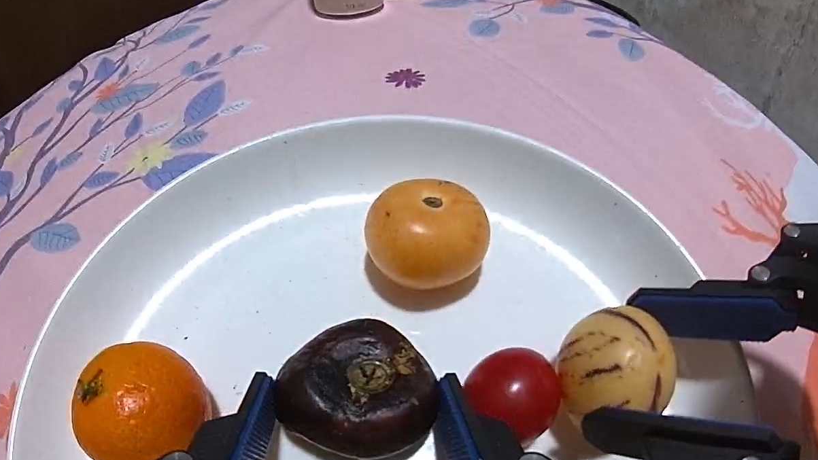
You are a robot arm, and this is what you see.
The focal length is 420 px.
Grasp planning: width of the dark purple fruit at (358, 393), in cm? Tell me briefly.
The dark purple fruit at (358, 393) is roughly 4 cm across.
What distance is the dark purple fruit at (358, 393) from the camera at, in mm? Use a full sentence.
Relative to the camera, the dark purple fruit at (358, 393) sits at a depth of 111 mm.
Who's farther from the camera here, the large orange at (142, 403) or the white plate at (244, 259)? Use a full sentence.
Ranking the large orange at (142, 403) and the white plate at (244, 259) by depth, the farther comes out as the white plate.
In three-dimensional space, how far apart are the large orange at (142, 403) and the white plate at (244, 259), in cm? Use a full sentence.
The actual distance between the large orange at (142, 403) and the white plate at (244, 259) is close to 8 cm.
